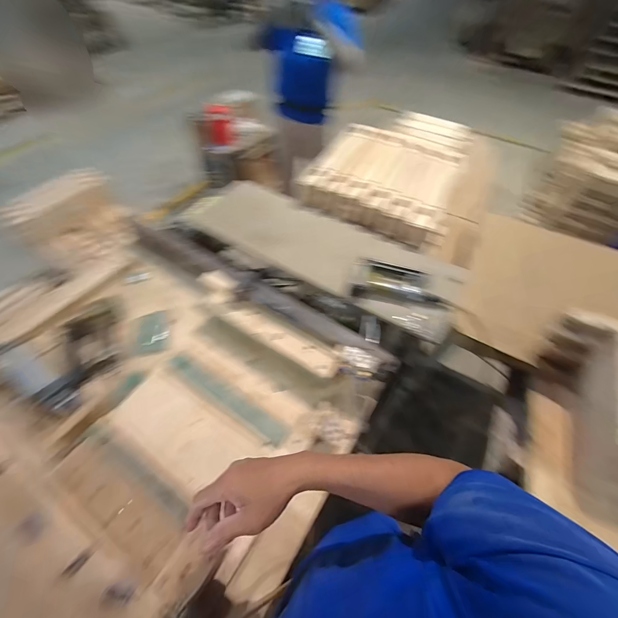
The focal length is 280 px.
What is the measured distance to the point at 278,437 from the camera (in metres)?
0.630

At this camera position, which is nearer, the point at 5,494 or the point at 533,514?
the point at 533,514

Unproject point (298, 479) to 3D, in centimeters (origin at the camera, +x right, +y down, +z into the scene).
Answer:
(-1.3, 21.0, 34.4)

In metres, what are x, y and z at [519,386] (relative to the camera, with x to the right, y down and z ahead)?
(0.633, 0.232, 0.842)

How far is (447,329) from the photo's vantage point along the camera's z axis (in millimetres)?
864

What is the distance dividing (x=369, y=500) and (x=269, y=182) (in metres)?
2.152

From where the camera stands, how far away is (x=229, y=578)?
50.4cm

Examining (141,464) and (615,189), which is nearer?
(141,464)

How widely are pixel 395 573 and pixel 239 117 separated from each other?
7.653ft

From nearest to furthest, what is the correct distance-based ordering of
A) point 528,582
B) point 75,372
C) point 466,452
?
point 528,582
point 75,372
point 466,452

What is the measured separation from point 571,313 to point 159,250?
1207mm

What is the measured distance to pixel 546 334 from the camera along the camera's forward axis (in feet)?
2.470

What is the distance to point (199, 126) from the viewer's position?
185.3cm

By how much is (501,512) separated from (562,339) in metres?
0.707

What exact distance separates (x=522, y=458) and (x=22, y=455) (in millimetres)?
1099

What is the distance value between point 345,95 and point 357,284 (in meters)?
1.369

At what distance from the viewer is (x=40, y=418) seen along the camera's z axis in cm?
63.9

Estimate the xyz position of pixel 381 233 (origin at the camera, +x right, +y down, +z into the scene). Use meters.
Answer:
(0.230, -0.241, 0.888)

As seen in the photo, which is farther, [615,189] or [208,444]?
[615,189]

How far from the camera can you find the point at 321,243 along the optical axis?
87.4 centimetres

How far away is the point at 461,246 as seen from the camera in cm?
110.9

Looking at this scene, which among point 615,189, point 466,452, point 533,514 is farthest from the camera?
point 615,189

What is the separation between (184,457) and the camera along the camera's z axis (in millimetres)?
597
